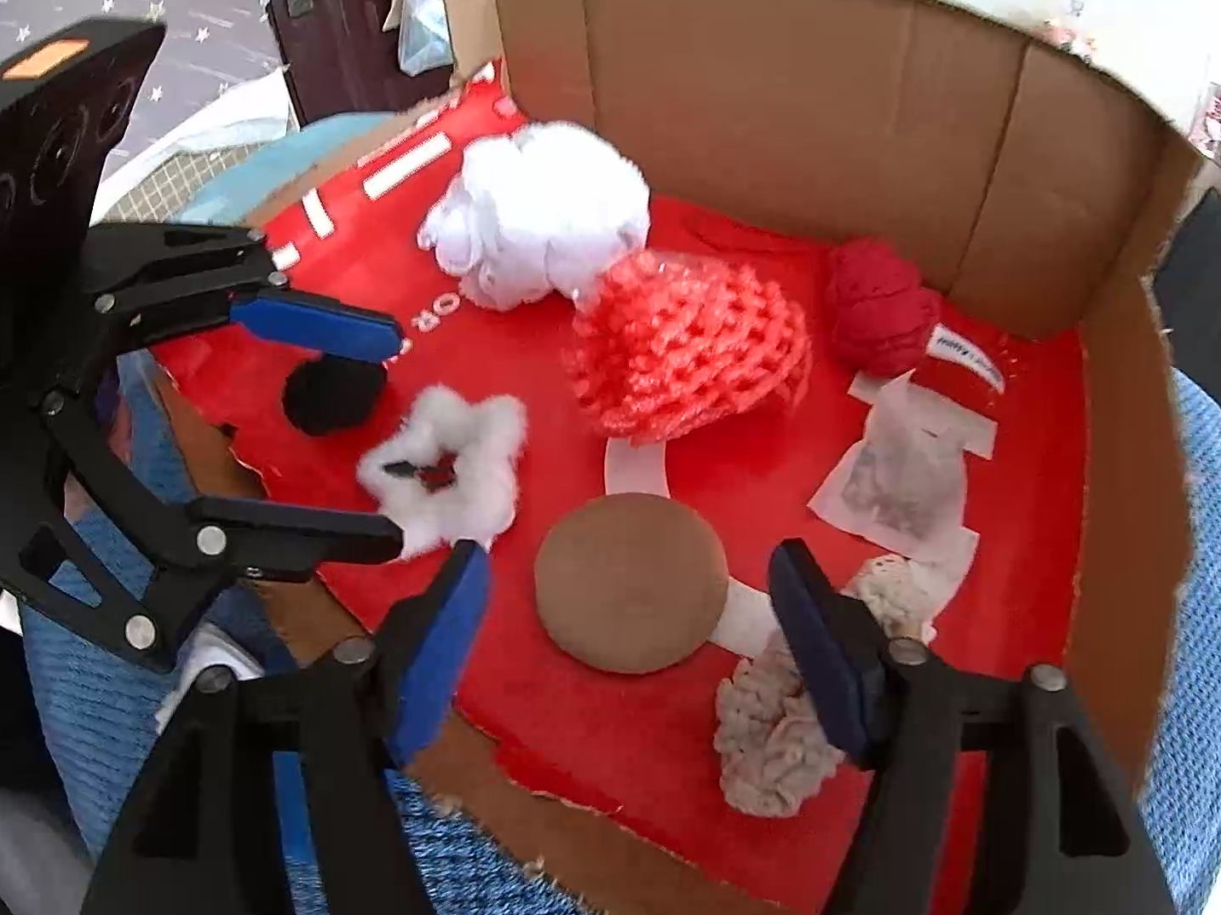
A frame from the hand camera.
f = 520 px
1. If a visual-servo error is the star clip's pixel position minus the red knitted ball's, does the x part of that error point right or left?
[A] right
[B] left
B
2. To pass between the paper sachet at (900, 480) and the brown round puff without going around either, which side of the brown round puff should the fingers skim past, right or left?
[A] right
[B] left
A
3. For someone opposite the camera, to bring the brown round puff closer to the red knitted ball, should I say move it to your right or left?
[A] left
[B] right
A
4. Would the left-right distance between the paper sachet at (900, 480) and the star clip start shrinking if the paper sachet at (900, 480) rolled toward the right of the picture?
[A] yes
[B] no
B
